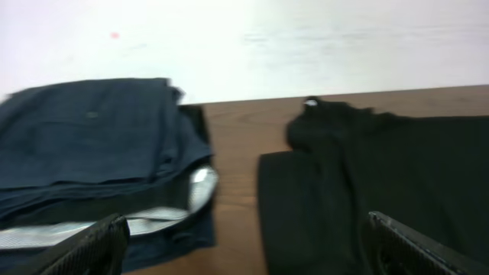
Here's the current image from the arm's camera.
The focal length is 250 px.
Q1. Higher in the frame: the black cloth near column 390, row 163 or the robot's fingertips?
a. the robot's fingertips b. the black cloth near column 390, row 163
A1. b

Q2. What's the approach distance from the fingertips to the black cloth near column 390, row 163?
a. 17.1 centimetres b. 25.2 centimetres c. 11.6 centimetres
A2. b

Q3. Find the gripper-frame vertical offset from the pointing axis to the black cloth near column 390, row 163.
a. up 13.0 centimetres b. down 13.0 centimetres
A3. b

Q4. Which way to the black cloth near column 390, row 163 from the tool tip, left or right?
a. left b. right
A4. b

